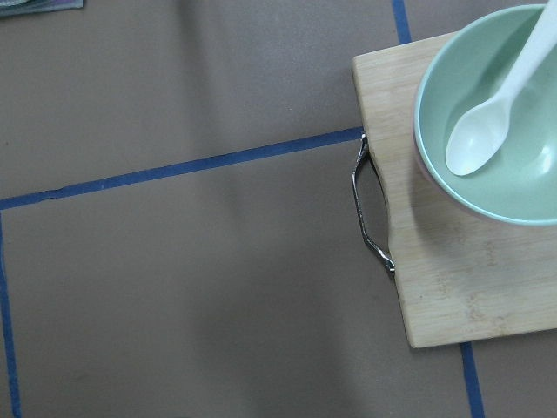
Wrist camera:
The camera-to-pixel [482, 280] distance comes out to 0.307 m.
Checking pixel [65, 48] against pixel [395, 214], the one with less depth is pixel [395, 214].
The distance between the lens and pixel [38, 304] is 0.376 m.
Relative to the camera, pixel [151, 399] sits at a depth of 0.355 m.
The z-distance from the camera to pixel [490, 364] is 0.316 m.
